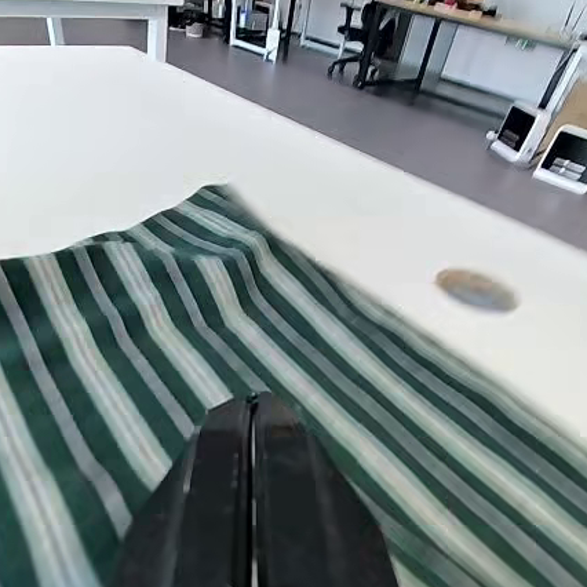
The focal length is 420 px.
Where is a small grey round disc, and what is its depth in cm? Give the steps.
Location: (474, 291)
Opposite edges: (438, 275), (517, 305)
Span in the image = √((517 - 438)² + (305 - 275)²) = 85 px
Real span ≈ 5.4 cm
Depth = focal length · real span / span in the image = 420 · 5.4 / 85 = 26.7 cm
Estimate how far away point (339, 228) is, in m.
0.32
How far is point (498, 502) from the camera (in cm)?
17.2
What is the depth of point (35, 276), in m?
0.20
